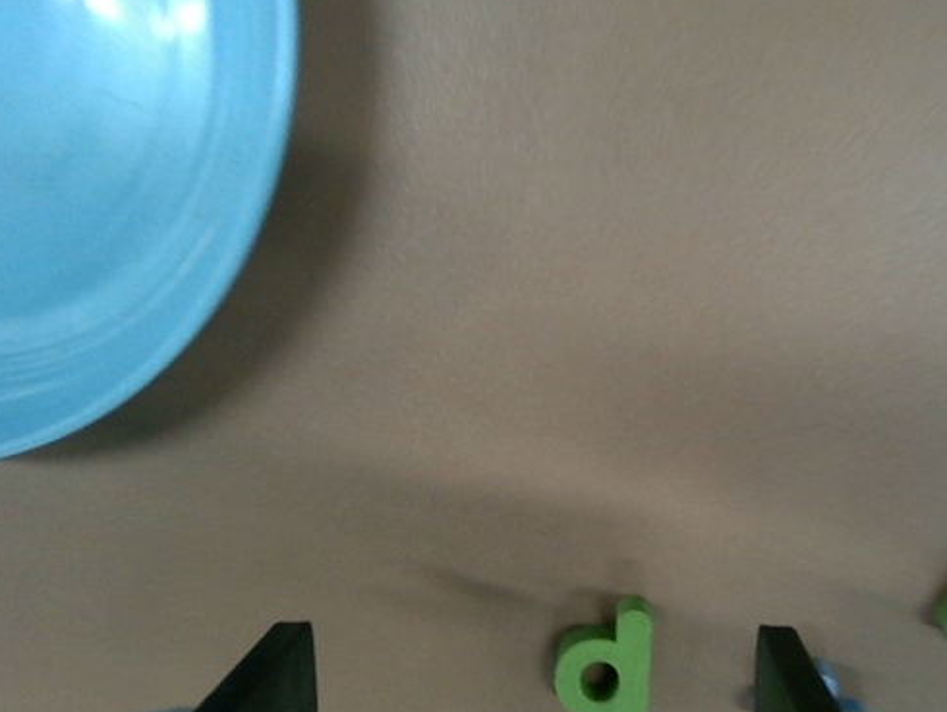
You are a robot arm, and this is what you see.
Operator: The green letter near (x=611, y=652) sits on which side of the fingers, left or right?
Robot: Right
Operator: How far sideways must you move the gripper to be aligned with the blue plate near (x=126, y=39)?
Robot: Left: 3.6 inches
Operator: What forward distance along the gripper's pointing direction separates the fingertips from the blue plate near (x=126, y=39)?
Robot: 0.5 inches
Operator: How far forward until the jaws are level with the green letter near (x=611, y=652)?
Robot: 1.0 inches
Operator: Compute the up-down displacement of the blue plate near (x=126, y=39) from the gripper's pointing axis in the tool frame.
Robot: Up: 5.4 inches
